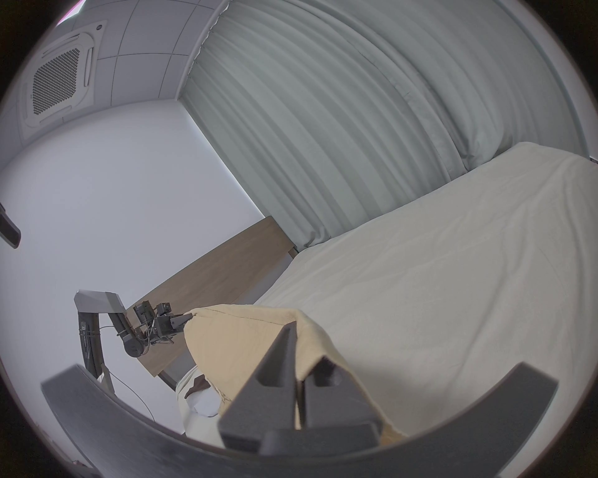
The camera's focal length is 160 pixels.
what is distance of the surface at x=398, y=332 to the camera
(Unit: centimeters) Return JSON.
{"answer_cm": 28.4}
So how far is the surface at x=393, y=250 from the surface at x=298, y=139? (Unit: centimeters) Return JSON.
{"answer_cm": 98.9}
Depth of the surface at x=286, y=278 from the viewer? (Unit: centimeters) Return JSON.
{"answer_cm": 112.7}
